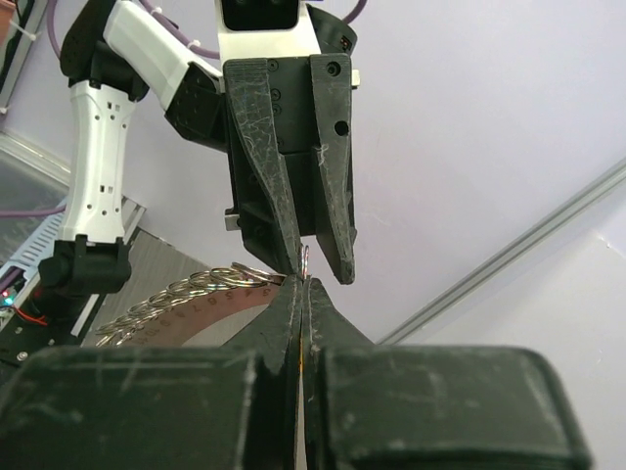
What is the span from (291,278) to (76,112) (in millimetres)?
457

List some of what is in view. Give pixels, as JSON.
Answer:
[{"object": "thin metal ring", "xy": [305, 258]}]

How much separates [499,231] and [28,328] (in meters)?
0.909

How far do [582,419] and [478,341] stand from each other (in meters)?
0.251

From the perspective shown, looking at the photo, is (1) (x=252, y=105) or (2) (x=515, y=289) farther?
(2) (x=515, y=289)

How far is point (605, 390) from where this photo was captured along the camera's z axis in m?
0.644

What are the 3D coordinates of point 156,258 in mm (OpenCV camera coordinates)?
(-291, 36, 741)

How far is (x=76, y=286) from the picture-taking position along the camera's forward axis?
17.87 inches

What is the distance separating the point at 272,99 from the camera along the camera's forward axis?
0.205 metres

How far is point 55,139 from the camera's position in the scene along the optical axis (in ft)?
2.271

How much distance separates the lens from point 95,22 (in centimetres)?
42.0

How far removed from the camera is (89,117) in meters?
0.454

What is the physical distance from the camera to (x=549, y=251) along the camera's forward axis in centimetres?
84.8

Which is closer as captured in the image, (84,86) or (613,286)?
(84,86)

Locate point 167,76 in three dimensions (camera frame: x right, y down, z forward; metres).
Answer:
(-0.132, -0.153, 0.360)

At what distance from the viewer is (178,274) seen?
75.1 cm

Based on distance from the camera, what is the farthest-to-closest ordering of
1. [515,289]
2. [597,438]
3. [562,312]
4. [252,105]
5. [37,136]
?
[515,289]
[562,312]
[37,136]
[597,438]
[252,105]

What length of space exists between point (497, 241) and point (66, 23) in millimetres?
948
